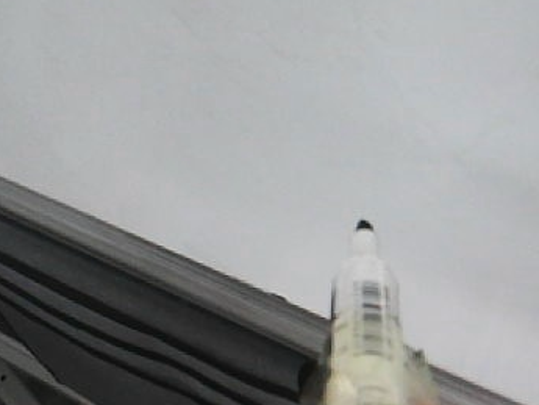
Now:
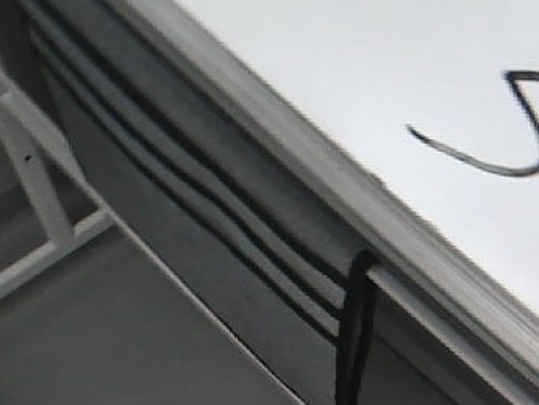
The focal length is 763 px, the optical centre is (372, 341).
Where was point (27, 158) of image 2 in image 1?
[2, 379]
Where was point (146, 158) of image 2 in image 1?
[97, 344]
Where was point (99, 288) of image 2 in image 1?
out of view
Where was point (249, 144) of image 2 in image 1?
[177, 303]
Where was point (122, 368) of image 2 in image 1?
out of view
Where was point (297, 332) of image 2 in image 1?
out of view
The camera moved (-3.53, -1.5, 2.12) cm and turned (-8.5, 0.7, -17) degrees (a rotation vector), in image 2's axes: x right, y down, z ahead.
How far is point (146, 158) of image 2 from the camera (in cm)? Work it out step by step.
Match in image 1: (97, 344)
Lens distortion: small
Corrected for the turn = (97, 344) rotated by (8.5, -0.7, 17) degrees = (110, 147)
Parallax in x = 110 - 146 = -36 px
Pixels from centre = 110 - 372 = -262 px
Depth = (focal length · move right - pixels from centre · move ahead) / parallax = (763 · (-3.53) - (-262) · 2.12) / (-36) = (-2693.39 - (-555.44)) / (-36) = -2137.95 / (-36) = 59.4 cm
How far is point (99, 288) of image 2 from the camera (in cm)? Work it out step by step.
Match in image 1: out of view, so can't triangulate
Depth ≈ 123.7 cm
